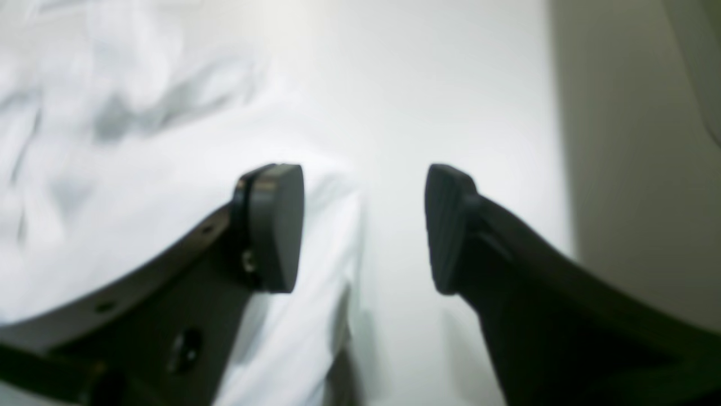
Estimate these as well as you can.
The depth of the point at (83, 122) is 26.6 centimeters.
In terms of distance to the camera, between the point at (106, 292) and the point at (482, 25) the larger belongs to the point at (482, 25).
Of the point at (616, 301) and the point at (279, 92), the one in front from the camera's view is the point at (616, 301).
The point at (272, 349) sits 20.0 centimeters from the camera.
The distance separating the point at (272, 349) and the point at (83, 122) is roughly 25.6 centimeters.
